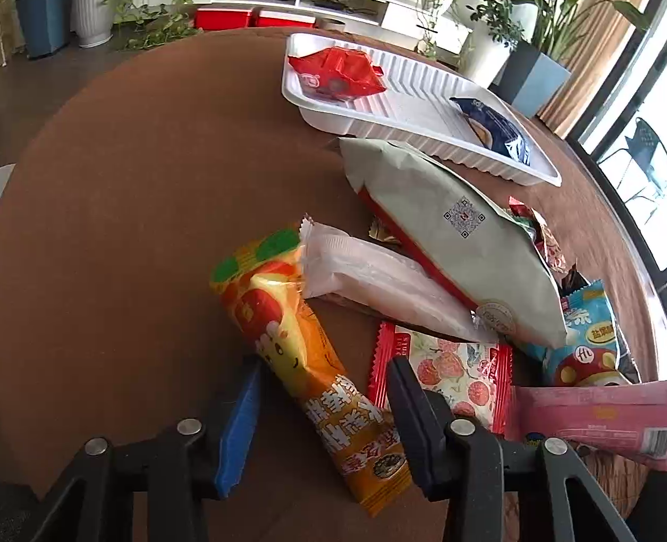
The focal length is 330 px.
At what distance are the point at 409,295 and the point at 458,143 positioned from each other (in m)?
0.16

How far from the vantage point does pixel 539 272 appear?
148 mm

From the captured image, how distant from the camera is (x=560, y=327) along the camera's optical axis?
0.14m

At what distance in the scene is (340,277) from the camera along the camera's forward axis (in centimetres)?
16.1

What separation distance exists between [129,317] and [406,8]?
2.07m

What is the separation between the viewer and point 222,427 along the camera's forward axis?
7.6 centimetres

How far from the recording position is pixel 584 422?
0.12 metres

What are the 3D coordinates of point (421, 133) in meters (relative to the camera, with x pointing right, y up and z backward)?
(0.070, 0.109, -0.235)

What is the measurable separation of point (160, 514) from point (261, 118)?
0.968 feet

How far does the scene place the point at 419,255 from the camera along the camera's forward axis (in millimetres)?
180

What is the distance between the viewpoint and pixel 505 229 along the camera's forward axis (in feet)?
0.52

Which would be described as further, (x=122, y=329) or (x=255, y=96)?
(x=255, y=96)

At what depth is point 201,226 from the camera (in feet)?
0.63

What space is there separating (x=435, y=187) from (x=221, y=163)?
0.507 ft

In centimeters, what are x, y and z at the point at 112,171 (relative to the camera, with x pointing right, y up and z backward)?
(-16.7, 7.8, -19.8)

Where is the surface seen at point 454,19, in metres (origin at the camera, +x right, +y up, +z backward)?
(0.760, 1.563, -1.466)

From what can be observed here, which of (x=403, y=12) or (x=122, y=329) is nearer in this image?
(x=122, y=329)

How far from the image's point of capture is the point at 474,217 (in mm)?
167

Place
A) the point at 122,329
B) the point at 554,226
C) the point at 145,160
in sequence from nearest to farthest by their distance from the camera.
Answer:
the point at 122,329, the point at 145,160, the point at 554,226

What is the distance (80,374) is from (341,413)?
0.440 ft

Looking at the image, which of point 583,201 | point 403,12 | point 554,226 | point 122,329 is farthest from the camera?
point 403,12

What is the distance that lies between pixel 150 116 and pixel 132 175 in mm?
86

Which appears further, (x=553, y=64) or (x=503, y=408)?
(x=553, y=64)
